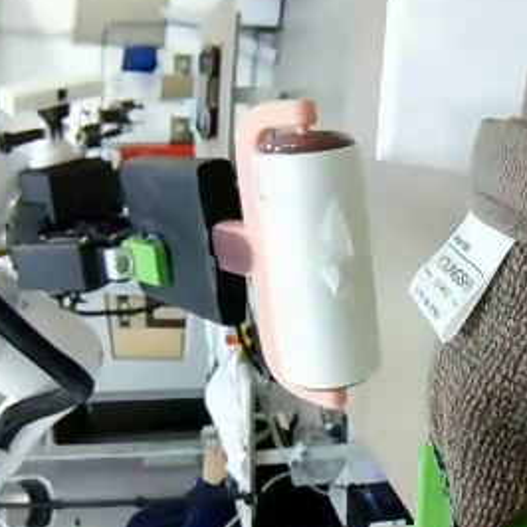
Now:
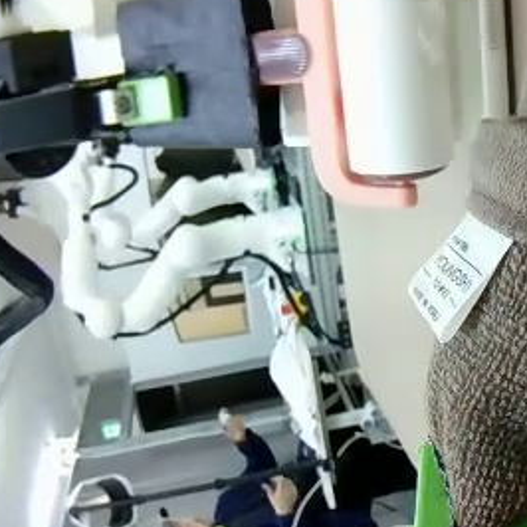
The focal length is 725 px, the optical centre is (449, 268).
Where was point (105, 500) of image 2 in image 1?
[26, 500]
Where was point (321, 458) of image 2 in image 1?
[244, 492]
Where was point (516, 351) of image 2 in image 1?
moved
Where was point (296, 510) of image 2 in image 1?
out of view
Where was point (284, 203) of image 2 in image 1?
hidden
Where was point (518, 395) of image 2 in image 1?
moved
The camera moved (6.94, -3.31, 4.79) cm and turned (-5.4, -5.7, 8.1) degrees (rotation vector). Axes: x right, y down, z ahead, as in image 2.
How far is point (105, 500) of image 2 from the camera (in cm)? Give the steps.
Match in image 1: (26, 500)
Lens distortion: too large to triangulate
Depth ≈ 197.2 cm
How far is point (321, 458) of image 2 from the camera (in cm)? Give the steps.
Match in image 1: (244, 492)
Lens distortion: too large to triangulate
Depth ≈ 215.4 cm
